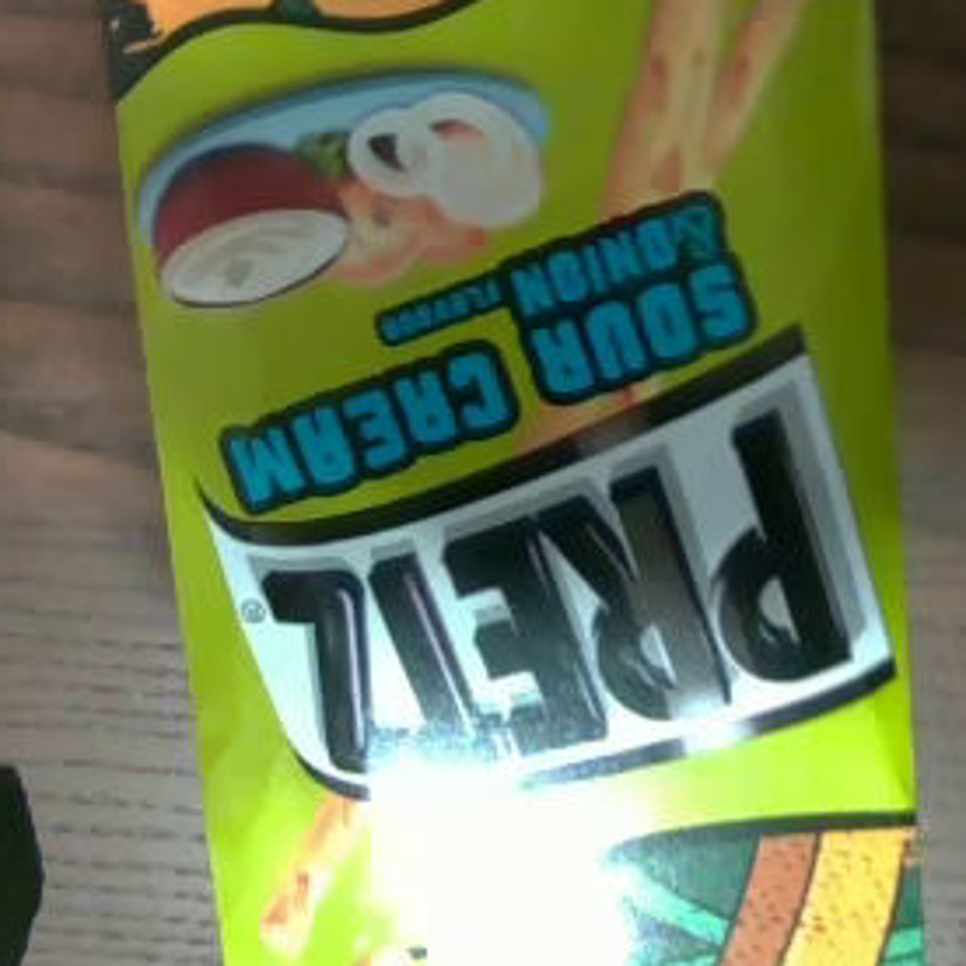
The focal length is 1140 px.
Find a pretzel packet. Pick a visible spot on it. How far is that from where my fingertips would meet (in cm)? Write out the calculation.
Where the fingertips would meet: pixel (538, 831), depth ≈ 9.5 cm
Pretzel packet: pixel (488, 12), depth ≈ 10.4 cm
Forward = object depth − fingertip depth = 10.4 − 9.5 = 0.9 cm
Right of the fingertips ≈ -0.5 cm
Down from the fingertips ≈ -7.2 cm
Distance = √(forward² + right² + down²) = √(0.9² + (-0.5)² + (-7.2)²) = 7.3 cm
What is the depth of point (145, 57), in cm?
10.5
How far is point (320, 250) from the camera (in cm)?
10.7
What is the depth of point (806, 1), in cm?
10.6
